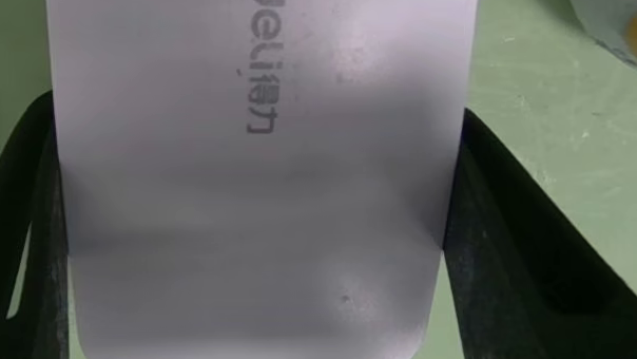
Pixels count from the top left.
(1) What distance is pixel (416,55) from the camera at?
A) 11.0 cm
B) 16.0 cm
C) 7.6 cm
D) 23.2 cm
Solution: A
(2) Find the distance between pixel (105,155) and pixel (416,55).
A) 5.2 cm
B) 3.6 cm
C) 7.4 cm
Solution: A
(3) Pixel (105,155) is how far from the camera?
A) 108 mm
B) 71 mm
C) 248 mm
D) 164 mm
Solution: A
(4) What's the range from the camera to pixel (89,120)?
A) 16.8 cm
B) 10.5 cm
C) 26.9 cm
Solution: B
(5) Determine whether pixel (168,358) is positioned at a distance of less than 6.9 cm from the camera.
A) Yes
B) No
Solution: B
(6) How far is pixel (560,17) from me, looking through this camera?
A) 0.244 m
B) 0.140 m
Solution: B
